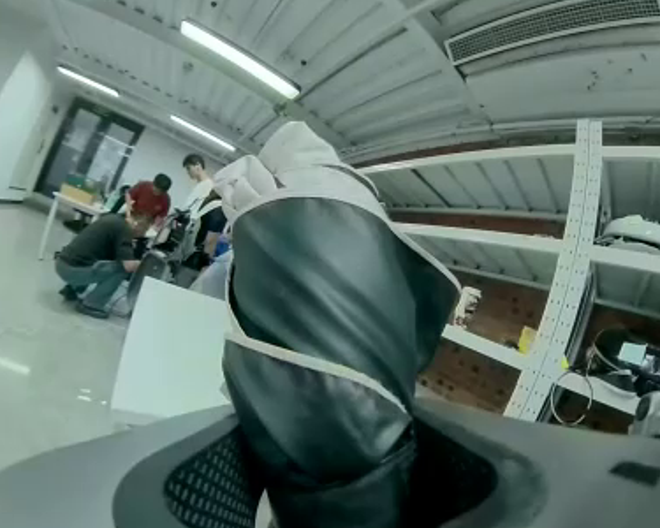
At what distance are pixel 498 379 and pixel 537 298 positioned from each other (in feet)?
1.660

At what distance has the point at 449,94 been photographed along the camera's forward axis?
1.986 meters

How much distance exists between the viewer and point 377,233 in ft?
0.318

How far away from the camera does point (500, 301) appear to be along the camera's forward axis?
144.5 cm

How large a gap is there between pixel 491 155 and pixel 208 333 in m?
1.352

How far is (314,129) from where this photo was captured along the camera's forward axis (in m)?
3.189

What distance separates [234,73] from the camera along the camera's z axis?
2.495 metres

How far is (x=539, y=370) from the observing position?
69.1cm

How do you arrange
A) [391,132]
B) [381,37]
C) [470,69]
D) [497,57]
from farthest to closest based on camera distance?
[391,132] > [381,37] > [470,69] > [497,57]

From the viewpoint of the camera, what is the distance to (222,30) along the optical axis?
80.60 inches

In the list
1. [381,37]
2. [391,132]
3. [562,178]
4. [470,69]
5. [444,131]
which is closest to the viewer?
[562,178]

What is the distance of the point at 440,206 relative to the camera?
192.8 centimetres

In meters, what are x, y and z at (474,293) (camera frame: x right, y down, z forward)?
(0.622, 0.123, 1.064)

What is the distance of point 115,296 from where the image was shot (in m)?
1.863

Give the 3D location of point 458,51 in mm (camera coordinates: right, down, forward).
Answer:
(795, -1314, 1306)

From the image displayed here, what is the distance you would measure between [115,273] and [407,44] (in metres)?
2.903

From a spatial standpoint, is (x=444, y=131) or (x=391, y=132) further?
(x=391, y=132)

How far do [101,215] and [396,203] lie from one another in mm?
2996

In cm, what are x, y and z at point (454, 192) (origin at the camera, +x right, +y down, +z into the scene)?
(82.5, -47.4, 164.3)

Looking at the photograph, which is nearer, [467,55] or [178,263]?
[467,55]

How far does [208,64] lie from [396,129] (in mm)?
2213

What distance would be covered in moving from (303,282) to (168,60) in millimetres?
4374

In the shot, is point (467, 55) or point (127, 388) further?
point (467, 55)
